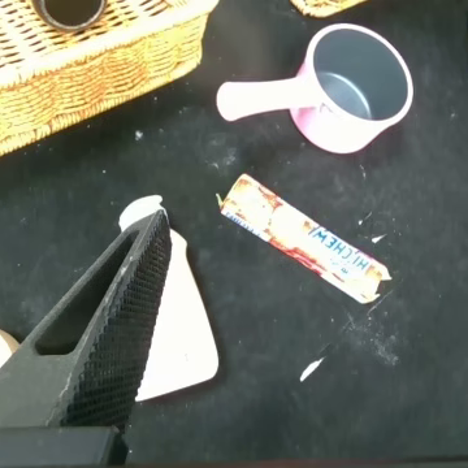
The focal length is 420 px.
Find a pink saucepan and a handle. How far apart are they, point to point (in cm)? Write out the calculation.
Pink saucepan: pixel (369, 91), depth: about 35.9 cm
Handle: pixel (245, 99), depth: about 25.8 cm
Difference across the image: about 10.4 cm
Depth difference = 35.9 - 25.8 = 10.1 cm
Total distance = sqrt(difference across the image^2 + depth difference^2) = sqrt(10.4^2 + 10.1^2) = 14.5 cm
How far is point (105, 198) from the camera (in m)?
0.271
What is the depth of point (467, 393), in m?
0.317
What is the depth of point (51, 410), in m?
0.066
